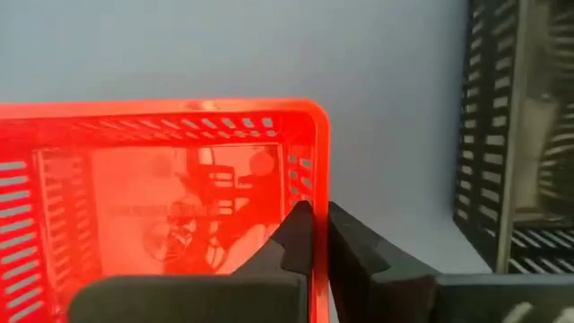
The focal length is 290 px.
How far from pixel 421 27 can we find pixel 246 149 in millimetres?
100

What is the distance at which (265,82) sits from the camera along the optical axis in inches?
5.33

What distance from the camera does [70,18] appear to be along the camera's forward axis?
13.1 centimetres

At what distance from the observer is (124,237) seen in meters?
0.140

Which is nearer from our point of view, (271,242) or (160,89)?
(271,242)

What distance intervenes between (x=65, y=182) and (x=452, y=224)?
7.47 inches

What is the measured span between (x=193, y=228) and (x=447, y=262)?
128 millimetres

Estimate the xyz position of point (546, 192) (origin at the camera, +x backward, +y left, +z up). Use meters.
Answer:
(-0.142, -0.128, -0.014)

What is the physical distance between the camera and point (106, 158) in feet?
0.448

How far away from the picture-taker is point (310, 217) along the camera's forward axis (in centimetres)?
8.7

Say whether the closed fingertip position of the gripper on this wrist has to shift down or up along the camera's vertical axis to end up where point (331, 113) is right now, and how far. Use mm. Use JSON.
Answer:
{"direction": "up", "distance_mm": 43}

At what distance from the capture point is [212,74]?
0.135 m

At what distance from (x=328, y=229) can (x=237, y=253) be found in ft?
0.231

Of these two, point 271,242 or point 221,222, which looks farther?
point 221,222

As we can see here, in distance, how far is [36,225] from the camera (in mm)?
134

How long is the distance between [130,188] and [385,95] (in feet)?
0.424

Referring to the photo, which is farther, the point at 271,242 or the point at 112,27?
the point at 112,27

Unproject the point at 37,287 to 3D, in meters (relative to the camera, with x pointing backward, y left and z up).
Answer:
(-0.134, 0.117, -0.057)

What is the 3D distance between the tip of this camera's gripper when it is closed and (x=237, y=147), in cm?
5.1

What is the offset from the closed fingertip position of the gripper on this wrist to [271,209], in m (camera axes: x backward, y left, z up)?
(-0.030, 0.019, -0.003)

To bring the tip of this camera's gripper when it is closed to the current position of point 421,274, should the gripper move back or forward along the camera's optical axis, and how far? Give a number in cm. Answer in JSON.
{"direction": "back", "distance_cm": 5.5}

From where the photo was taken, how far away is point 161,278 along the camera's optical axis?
0.037 m

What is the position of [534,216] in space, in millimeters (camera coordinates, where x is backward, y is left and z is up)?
(-143, -122, -26)

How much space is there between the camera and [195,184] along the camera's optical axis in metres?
0.138

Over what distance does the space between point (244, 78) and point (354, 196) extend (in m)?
0.077
